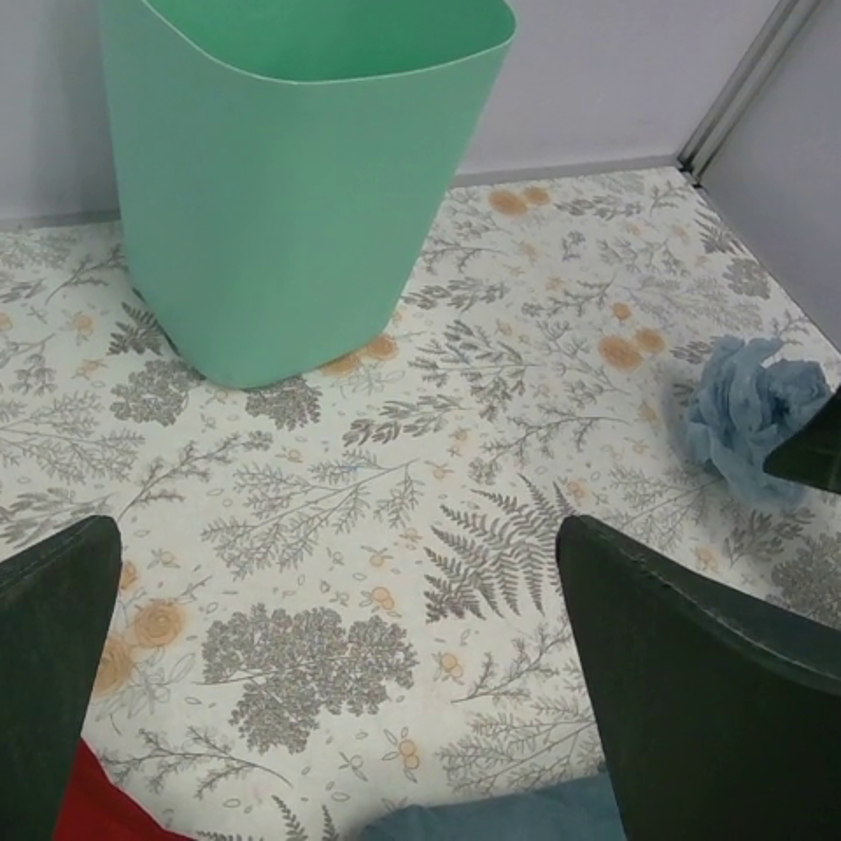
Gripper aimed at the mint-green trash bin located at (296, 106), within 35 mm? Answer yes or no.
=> No
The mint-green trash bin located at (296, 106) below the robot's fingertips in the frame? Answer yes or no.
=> No
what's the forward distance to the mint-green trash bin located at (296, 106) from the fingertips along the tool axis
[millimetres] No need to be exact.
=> 259
